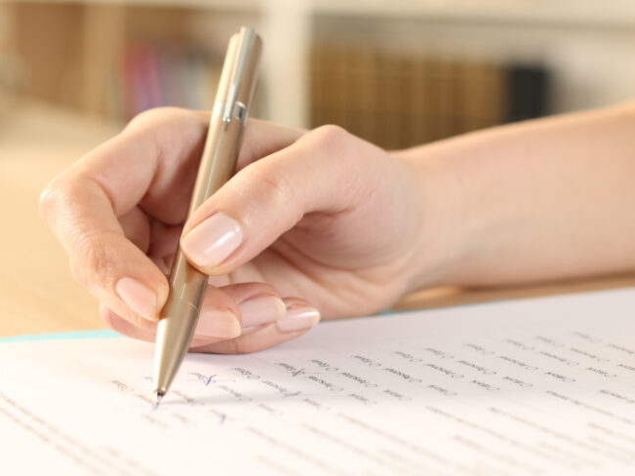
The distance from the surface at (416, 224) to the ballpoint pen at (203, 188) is 90 millimetres.
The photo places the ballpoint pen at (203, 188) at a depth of 708 millimetres.
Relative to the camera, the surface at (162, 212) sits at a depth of 767 millimetres.
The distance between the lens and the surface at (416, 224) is 760 millimetres.
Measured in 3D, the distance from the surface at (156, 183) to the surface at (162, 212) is 16 millimetres.
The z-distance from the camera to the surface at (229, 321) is 677 millimetres.
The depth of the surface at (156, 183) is 754 millimetres.
